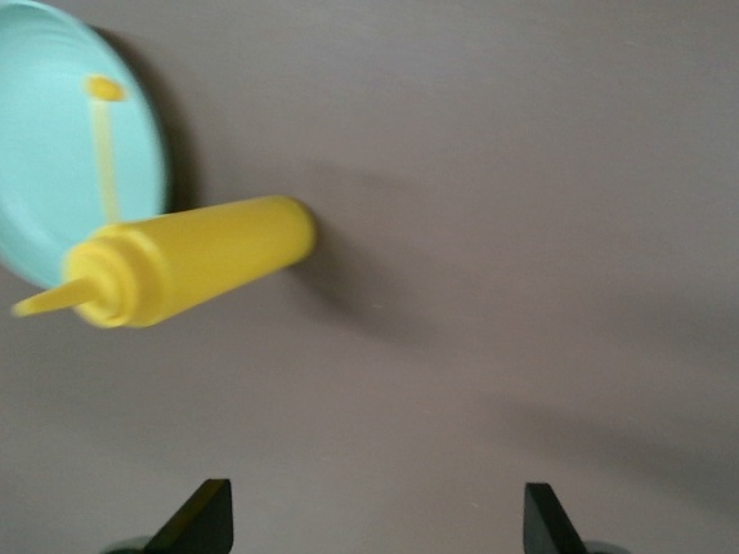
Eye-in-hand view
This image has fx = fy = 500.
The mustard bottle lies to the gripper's left.
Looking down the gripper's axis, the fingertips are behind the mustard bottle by 69 mm.
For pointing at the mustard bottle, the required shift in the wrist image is up.
